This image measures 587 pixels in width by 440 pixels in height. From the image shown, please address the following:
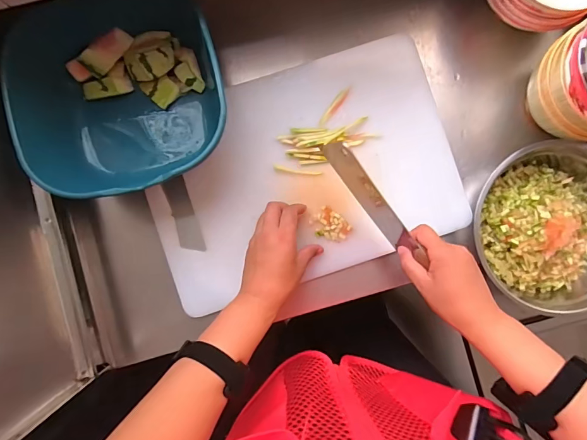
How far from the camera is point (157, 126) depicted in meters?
0.53

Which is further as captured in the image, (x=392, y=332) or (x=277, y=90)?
(x=392, y=332)

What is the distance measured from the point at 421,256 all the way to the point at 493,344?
0.12 m

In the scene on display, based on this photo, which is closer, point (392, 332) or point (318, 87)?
point (318, 87)

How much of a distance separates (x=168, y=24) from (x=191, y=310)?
15.76 inches

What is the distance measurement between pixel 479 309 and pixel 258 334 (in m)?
0.24

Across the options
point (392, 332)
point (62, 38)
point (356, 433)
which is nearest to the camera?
point (356, 433)

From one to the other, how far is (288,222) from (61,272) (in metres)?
0.29

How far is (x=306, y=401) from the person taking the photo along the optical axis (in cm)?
39.4

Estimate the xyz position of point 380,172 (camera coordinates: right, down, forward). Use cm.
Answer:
(12.6, -6.9, 54.4)

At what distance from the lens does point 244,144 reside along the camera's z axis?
0.53 metres

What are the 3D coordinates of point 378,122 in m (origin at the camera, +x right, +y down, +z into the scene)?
(0.121, -0.138, 0.531)

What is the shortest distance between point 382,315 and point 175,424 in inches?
25.55

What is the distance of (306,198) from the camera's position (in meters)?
0.53

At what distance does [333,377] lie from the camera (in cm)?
45.2

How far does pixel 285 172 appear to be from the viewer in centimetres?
53.7

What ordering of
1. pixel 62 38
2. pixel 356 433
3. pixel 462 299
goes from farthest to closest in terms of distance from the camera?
pixel 62 38 → pixel 462 299 → pixel 356 433

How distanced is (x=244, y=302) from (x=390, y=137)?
302mm

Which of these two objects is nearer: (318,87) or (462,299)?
(462,299)

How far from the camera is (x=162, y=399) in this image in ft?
1.14

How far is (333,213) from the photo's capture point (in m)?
0.53

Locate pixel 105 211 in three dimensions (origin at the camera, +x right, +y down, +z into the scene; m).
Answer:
(-0.303, -0.014, 0.619)

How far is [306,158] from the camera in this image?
1.749 feet
